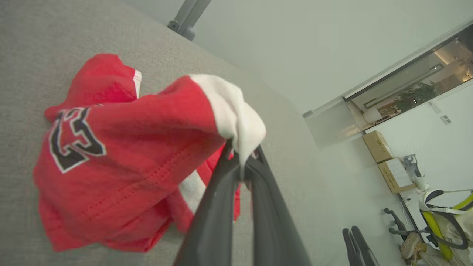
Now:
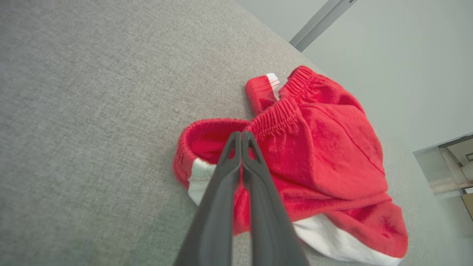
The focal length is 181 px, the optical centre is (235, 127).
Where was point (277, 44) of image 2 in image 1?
[109, 22]
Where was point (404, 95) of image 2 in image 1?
[296, 62]
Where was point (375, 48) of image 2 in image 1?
[260, 19]
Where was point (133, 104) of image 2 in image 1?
out of view
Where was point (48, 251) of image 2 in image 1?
out of view
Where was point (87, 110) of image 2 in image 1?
out of view
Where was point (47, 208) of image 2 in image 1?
out of view
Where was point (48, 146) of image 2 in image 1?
out of view
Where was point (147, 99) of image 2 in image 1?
out of view
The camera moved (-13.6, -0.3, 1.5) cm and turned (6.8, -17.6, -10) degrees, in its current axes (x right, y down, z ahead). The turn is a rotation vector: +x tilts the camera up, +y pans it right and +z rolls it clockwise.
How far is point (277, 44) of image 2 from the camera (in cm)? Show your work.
Match in image 1: (109, 22)
Lens distortion: small
Corrected for the turn = (109, 22) rotated by (-6.8, 17.6, 10) degrees = (197, 48)
Parallax in x = 197 - 277 = -80 px
Pixels from centre = 197 - 235 = -38 px
Depth = (focal length · move right - pixels from centre · move ahead) / parallax = (181 · (-13.6) - (-38) · 1.5) / (-80) = (-2461.6 - (-57)) / (-80) = -2404.6 / (-80) = 30.1 cm
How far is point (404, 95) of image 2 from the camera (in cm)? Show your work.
Match in image 1: (296, 62)
Lens distortion: too large to triangulate
Depth by eye ≈ 73.9 cm
